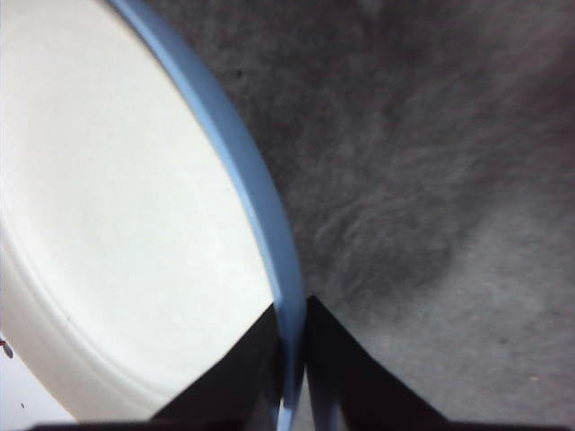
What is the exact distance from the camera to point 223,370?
8.2 centimetres

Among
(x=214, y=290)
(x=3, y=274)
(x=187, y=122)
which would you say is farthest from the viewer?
(x=3, y=274)

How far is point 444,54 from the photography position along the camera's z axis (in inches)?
5.49

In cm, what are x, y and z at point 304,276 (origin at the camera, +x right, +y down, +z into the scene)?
(0.8, 2.9, 19.3)

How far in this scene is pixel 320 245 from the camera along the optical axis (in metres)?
0.18

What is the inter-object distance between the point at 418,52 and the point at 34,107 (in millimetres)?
133

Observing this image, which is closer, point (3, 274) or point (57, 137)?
point (57, 137)

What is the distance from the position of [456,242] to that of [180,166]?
10.5cm

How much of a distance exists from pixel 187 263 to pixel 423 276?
9.4 centimetres

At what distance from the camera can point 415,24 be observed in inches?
5.58

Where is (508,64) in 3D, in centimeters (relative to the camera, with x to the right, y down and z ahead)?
(7.1, -4.9, 13.0)

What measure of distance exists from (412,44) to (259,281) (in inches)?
3.90

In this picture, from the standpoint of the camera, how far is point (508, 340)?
0.15 m

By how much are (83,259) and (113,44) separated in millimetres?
104

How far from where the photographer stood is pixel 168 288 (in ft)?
0.47

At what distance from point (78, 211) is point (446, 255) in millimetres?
142

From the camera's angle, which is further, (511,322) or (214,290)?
(511,322)

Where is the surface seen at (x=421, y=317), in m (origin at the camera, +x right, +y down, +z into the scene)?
(0.056, 0.043, 0.169)

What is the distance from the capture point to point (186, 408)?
0.07 m

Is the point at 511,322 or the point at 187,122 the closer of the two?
the point at 187,122

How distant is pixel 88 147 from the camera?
0.429 ft

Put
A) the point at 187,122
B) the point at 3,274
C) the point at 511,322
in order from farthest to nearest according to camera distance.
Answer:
the point at 3,274, the point at 511,322, the point at 187,122

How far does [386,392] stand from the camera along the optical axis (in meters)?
0.07
